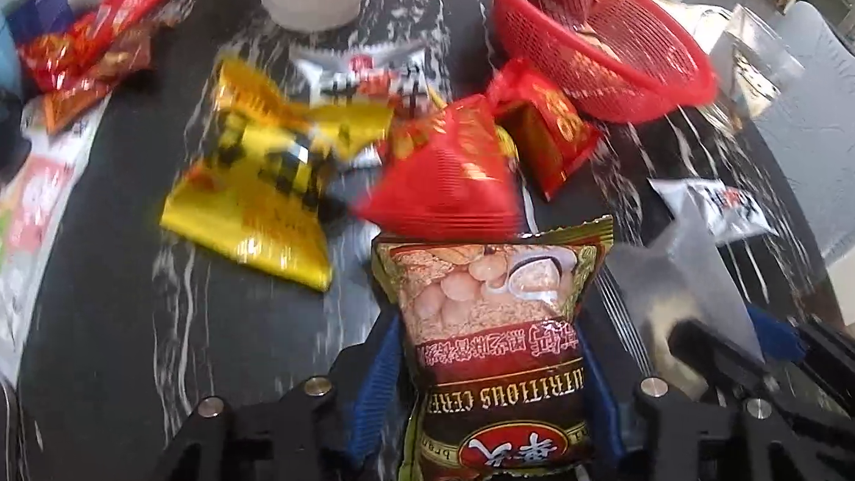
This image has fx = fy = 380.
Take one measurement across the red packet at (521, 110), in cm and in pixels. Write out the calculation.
Actual span ≈ 6.1 cm
Edge pixels: (492, 79), (576, 168)
Apparent span = √((576 - 492)² + (168 - 79)²) = 122 px
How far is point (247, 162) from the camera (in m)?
0.099
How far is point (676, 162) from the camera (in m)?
0.239
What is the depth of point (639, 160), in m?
0.224
